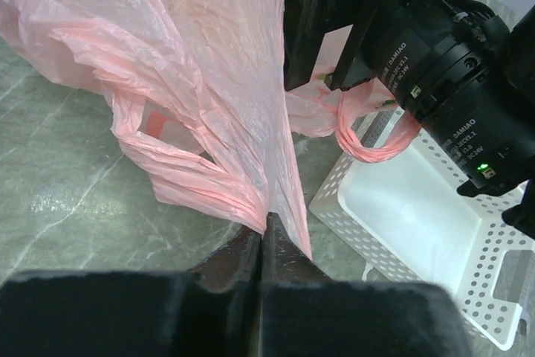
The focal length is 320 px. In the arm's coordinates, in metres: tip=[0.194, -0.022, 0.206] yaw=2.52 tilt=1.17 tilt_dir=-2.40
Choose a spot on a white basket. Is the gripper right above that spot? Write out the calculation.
White basket: at (432, 236)
Going straight down, the gripper lands at: (189, 237)
Offset right in the image: about 0.346 m
Offset up in the image: about 0.014 m
Image right, in the arm's axes = (cos(yaw), sin(yaw)) = (cos(2.52), sin(2.52)) = (-0.813, 0.582)
Image up, in the arm's axes = (-sin(yaw), cos(yaw)) = (-0.582, -0.813)
Move = offset right * image right + offset up * image up = 0.346 * (-0.813, 0.582) + 0.014 * (-0.582, -0.813) = (-0.289, 0.190) m
New position = tip + move = (0.194, -0.022) + (-0.289, 0.190) = (-0.095, 0.168) m
Length of the move = sqrt((-0.289)^2 + 0.190^2) = 0.346 m
Lined up (within 0.02 m)? 0.346 >= 0.02, so no
